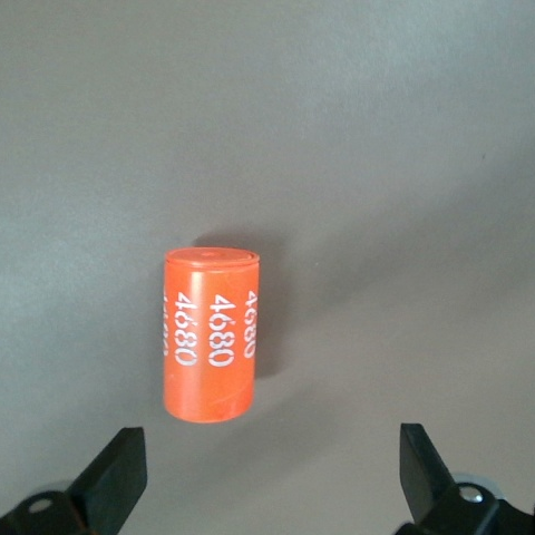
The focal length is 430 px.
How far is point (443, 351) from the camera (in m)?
0.26
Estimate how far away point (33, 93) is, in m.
0.21
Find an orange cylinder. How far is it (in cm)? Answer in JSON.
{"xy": [211, 298], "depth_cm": 19.7}
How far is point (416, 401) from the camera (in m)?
0.26
